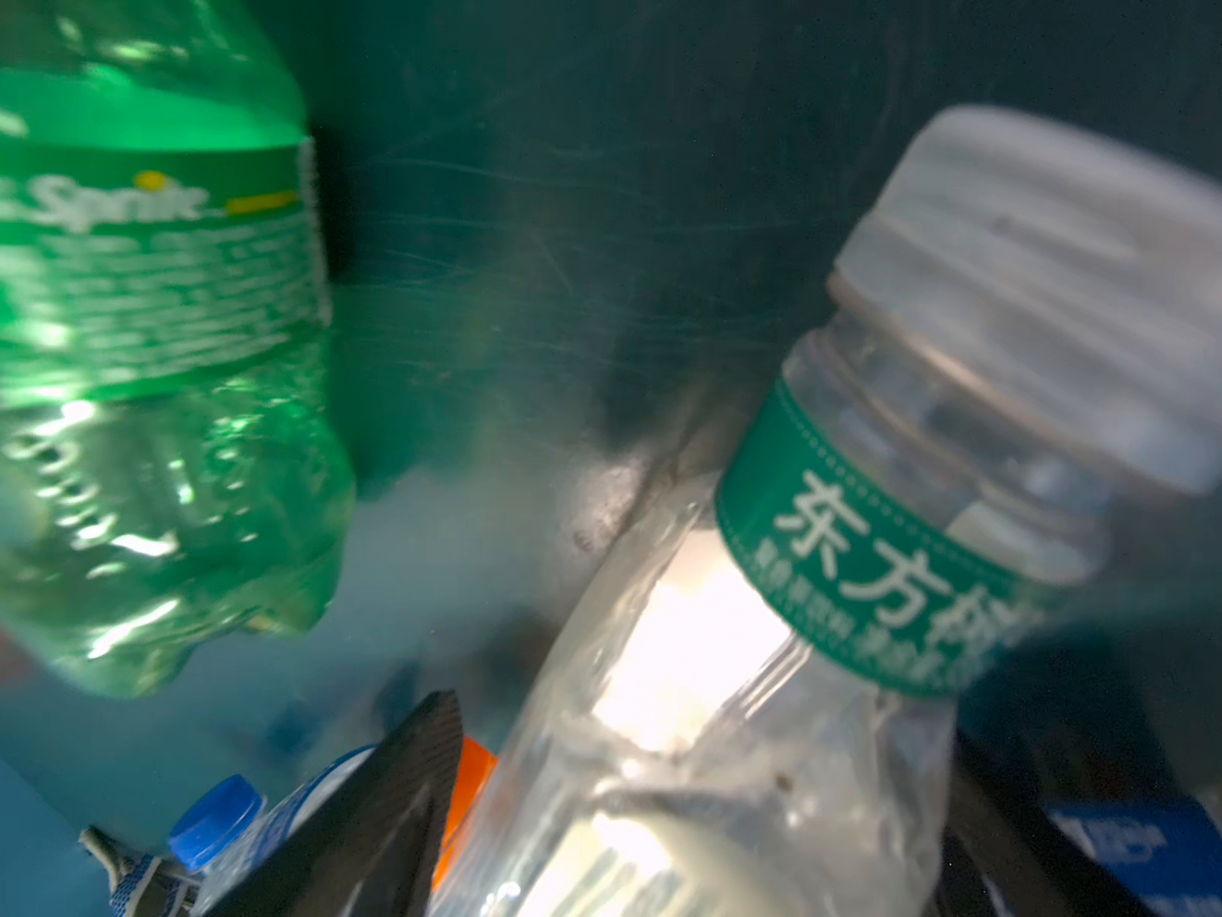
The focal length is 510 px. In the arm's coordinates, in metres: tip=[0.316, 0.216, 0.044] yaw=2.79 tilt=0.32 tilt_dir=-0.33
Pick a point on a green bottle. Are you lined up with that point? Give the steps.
Green bottle: at (130, 444)
Going straight down, the gripper lands at: (648, 713)
Offset right in the picture ≈ -0.077 m
Offset up in the picture ≈ 0.050 m
Picture right, in the arm's axes = (cos(yaw), sin(yaw)) = (cos(2.79), sin(2.79)) = (-0.939, 0.344)
Picture up, in the arm's axes = (-sin(yaw), cos(yaw)) = (-0.344, -0.939)
Move = offset right × picture right + offset up × picture up = -0.077 × (-0.939, 0.344) + 0.050 × (-0.344, -0.939) = (0.055, -0.073) m
Target = tip + move = (0.316, 0.216) + (0.055, -0.073) = (0.371, 0.143) m
Length of the move = √(0.055² + (-0.073)²) = 0.091 m
Lined up (within 0.02 m)? 0.091 ≥ 0.02, so no
